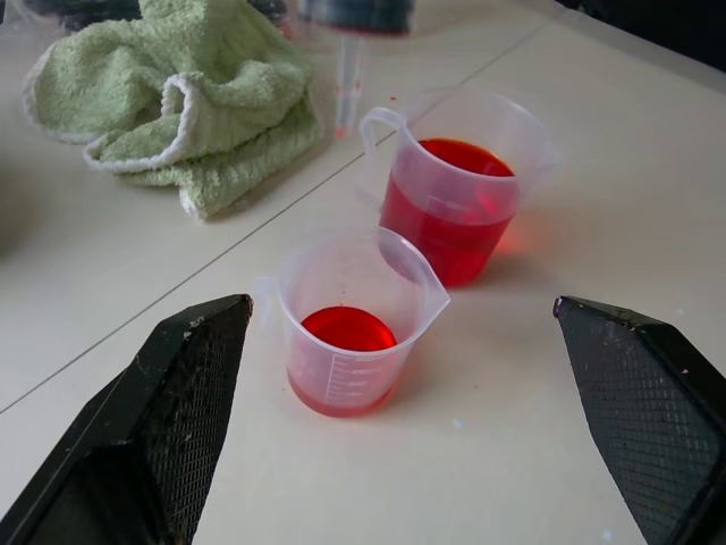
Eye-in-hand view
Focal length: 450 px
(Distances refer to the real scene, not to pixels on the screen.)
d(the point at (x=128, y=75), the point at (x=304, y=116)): 14.3 centimeters.
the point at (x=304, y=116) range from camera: 40.2 centimeters.
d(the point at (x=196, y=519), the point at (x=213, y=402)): 1.8 centimeters.
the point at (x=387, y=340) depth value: 26.1 centimeters.
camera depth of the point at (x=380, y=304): 26.2 centimeters.
